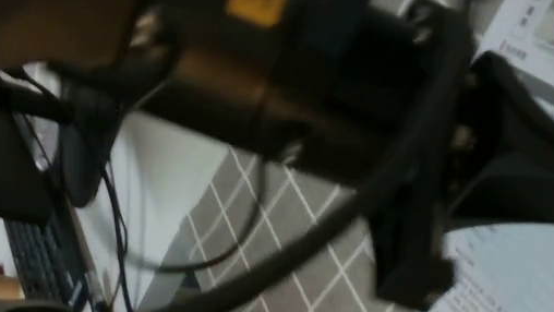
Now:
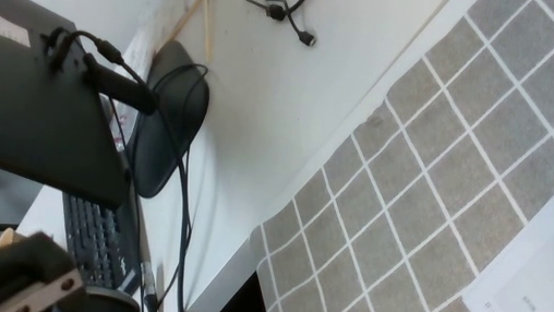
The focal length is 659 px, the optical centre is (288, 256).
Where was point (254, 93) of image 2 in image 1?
hidden
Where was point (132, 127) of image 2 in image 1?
[54, 141]
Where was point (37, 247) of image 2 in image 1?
moved
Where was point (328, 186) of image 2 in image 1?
[239, 164]
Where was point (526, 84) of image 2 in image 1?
hidden
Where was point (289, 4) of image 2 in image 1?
out of view
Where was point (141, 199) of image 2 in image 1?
[76, 210]
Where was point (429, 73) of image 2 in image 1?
hidden
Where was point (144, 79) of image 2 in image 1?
[59, 91]
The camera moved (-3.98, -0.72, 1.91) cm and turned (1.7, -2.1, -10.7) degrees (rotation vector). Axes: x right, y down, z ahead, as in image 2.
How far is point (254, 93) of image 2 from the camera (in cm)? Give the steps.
In image 1: hidden, so can't triangulate
Depth ≈ 69.9 cm
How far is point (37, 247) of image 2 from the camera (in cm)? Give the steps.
In image 1: it moved, so can't triangulate
Depth ≈ 20.9 cm
